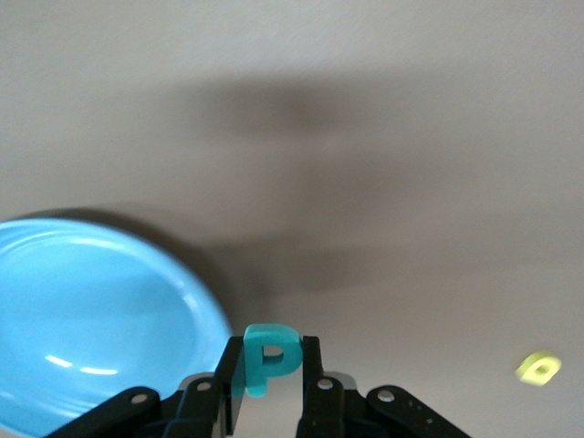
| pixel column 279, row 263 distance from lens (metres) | 0.239 |
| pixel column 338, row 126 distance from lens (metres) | 0.203 |
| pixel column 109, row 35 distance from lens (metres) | 0.181 |
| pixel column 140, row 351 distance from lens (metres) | 0.257 |
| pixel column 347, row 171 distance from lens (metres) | 0.214 |
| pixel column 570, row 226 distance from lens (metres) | 0.233 |
